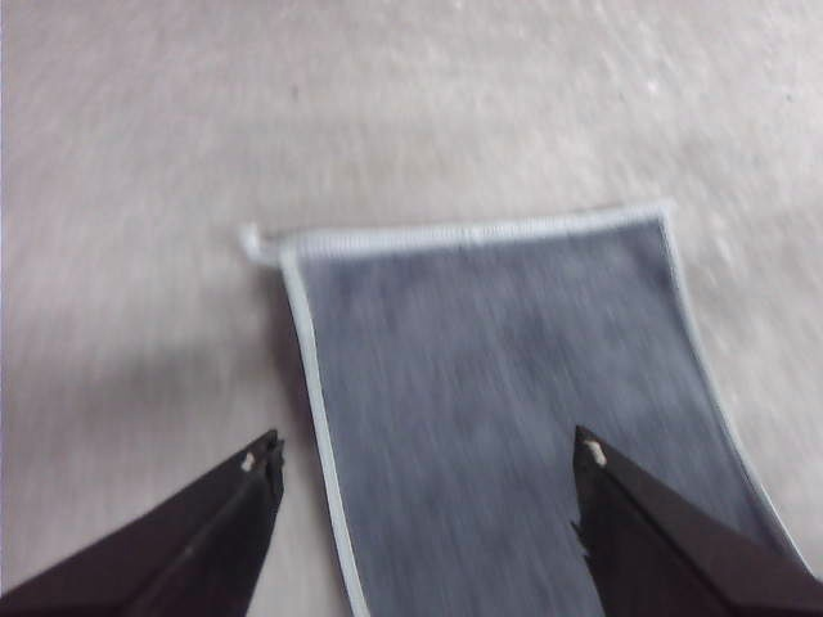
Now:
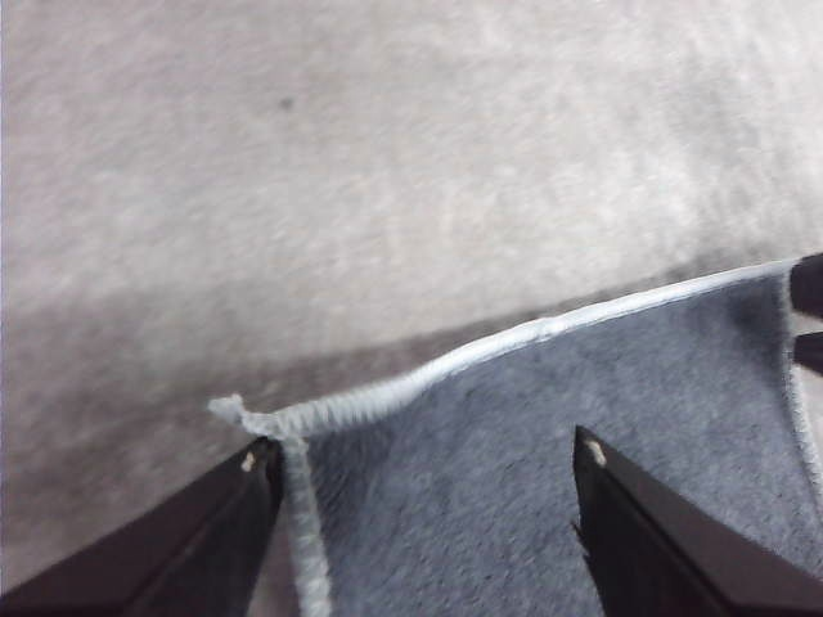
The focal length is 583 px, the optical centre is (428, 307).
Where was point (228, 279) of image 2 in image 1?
[257, 181]
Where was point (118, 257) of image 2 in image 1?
[197, 163]
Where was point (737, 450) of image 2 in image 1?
[631, 344]
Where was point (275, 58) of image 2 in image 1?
[288, 64]
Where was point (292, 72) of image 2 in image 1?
[298, 72]
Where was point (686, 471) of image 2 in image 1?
[580, 344]
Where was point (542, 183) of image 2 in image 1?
[470, 147]
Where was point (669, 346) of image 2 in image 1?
[570, 262]
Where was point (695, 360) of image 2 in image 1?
[593, 274]
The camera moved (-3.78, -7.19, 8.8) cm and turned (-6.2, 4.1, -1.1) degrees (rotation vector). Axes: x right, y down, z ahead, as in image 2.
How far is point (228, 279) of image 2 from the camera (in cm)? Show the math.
In image 1: (257, 181)
Lens distortion: small
With the camera's turn undone = (257, 181) rotated by (6.2, -4.1, 1.1) degrees = (208, 105)
Shift in y = 105 − 279 = -174 px
Pixels from centre = 105 − 307 = -202 px
Depth = (focal length × move down − pixels from centre × move ahead) / shift = (583 × (-7.19) − (-202) × 8.8) / (-174) = (-4191.77 − (-1777.6)) / (-174) = -2414.17 / (-174) = 13.9 cm
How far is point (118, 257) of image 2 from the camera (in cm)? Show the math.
In image 1: (197, 163)
Lens distortion: small
With the camera's turn undone = (197, 163) rotated by (6.2, -4.1, 1.1) degrees = (142, 83)
Shift in y = 83 − 257 = -174 px
Pixels from centre = 83 − 307 = -224 px
Depth = (focal length × move down − pixels from centre × move ahead) / shift = (583 × (-7.19) − (-224) × 8.8) / (-174) = (-4191.77 − (-1971.2)) / (-174) = -2220.57 / (-174) = 12.8 cm
